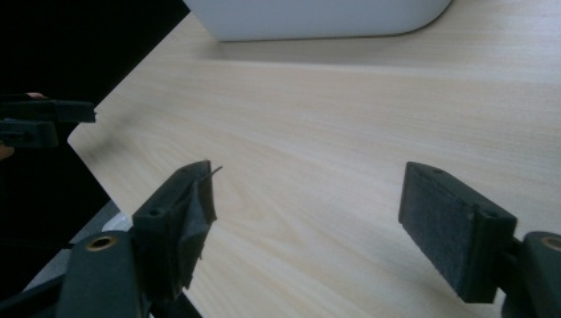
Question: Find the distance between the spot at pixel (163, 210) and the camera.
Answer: 6.8 centimeters

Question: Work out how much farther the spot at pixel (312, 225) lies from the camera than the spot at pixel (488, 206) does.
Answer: 9.7 centimeters

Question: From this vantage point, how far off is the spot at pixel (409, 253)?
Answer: 13.1 centimeters

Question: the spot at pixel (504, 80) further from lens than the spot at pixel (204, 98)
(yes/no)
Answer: no

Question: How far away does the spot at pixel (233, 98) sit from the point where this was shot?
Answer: 28.2 centimeters

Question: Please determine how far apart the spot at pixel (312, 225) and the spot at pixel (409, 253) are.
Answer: 5.2 centimeters

